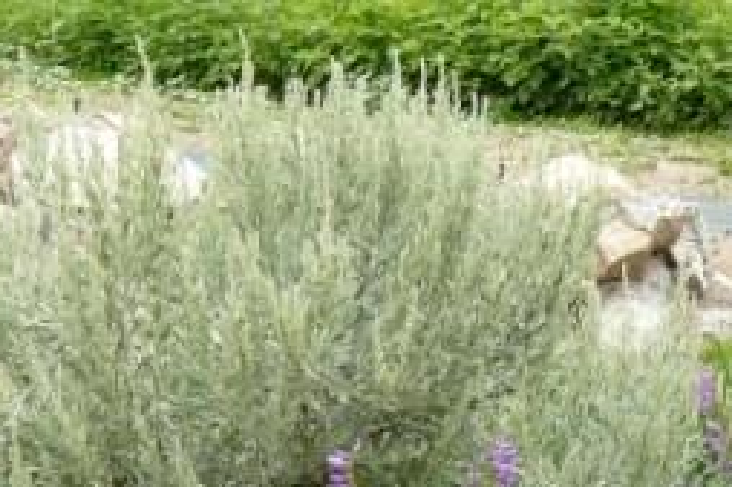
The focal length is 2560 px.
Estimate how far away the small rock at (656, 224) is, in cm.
1103.9
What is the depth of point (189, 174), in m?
6.057
